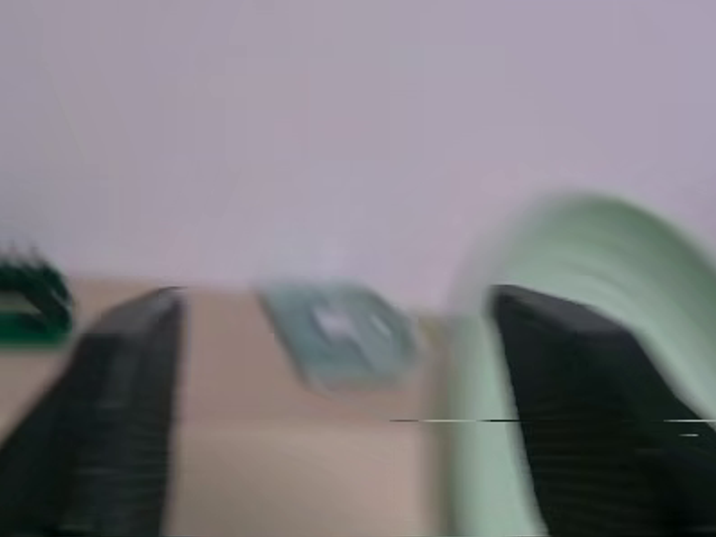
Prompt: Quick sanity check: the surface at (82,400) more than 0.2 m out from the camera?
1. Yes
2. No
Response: 2

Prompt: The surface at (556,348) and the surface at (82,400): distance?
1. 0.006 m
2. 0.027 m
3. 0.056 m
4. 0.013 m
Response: 3

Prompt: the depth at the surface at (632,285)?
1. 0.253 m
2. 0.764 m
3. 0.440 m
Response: 1

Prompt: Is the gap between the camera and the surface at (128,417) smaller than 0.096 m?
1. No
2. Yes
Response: 2

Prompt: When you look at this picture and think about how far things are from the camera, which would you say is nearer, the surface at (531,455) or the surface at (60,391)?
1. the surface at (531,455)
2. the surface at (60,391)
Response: 2

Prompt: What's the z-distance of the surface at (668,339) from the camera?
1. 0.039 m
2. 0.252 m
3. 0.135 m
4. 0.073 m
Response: 2

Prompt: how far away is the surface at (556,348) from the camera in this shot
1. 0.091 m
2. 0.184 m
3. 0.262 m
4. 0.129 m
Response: 1

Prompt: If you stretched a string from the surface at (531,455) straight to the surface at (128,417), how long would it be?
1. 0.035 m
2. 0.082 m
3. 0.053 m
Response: 3

